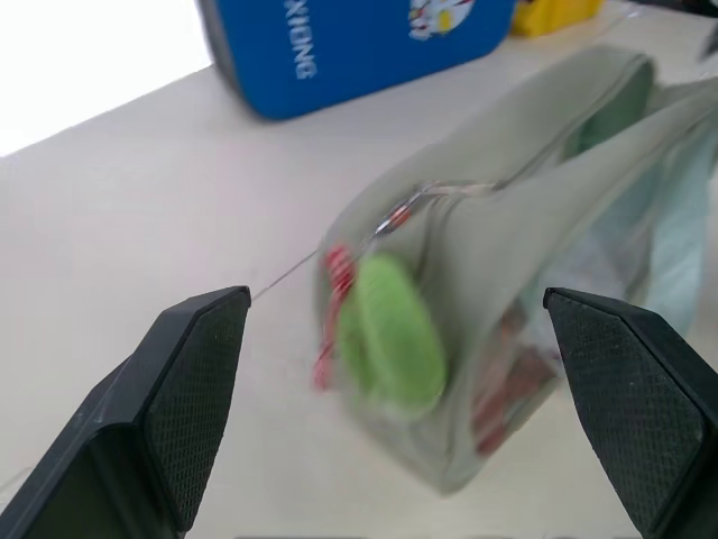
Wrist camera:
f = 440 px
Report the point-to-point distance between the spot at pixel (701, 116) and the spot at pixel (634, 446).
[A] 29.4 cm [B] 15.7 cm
[B] 15.7 cm
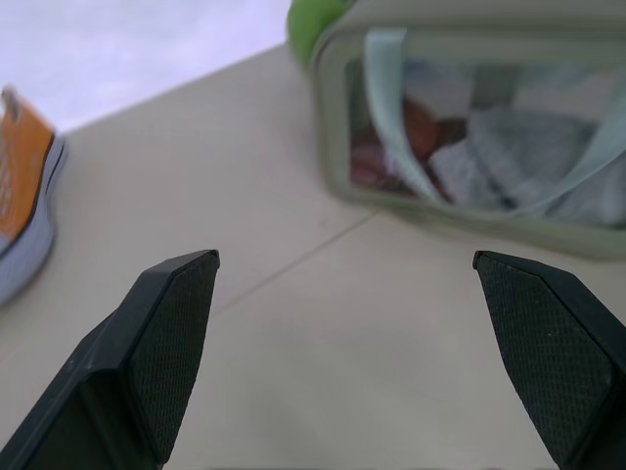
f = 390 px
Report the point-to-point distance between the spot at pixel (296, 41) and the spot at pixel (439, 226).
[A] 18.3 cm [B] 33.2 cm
[A] 18.3 cm
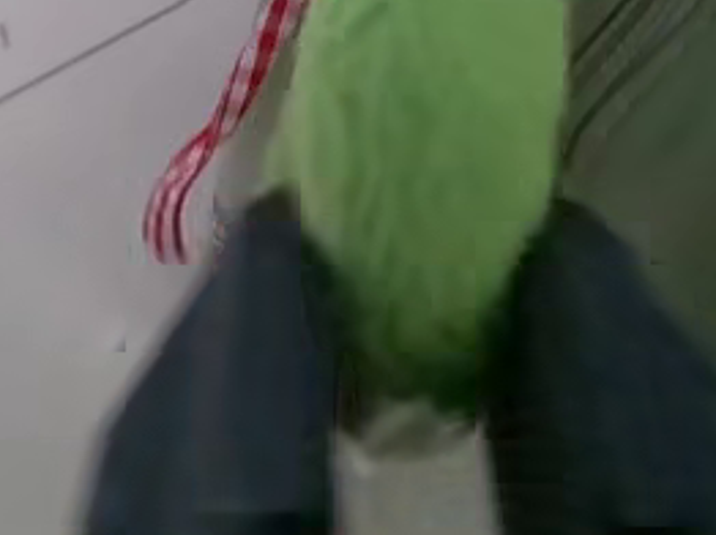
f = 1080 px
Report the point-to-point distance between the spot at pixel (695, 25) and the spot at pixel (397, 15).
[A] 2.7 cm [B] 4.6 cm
[B] 4.6 cm
